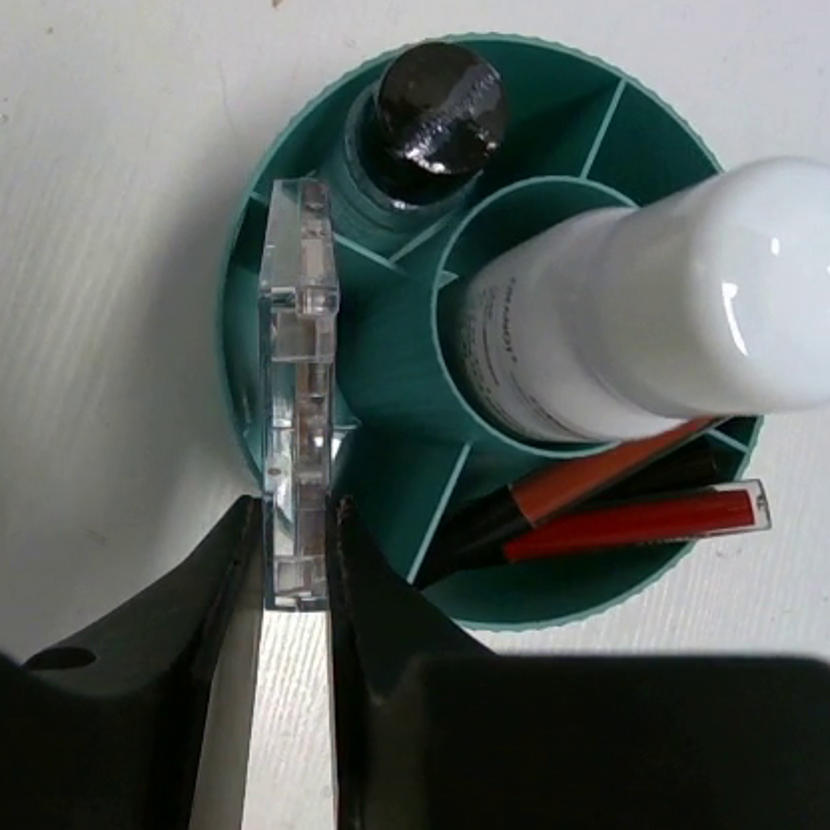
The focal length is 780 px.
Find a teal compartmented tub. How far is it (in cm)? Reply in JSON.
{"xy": [593, 140], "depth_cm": 19.9}
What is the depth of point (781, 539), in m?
0.319
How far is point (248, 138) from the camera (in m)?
0.275
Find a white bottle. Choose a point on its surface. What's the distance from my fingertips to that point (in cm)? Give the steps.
Where the fingertips would meet: at (296, 513), depth ≈ 14.9 cm
White bottle: at (739, 296), depth ≈ 10.2 cm
Forward = object depth − fingertip depth = 10.2 − 14.9 = -4.7 cm
Right of the fingertips ≈ 6.0 cm
Down from the fingertips ≈ -3.4 cm
Straight-line distance = √(forward² + right² + down²) = √((-4.7)² + 6.0² + (-3.4)²) = 8.3 cm
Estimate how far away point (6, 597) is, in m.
0.258
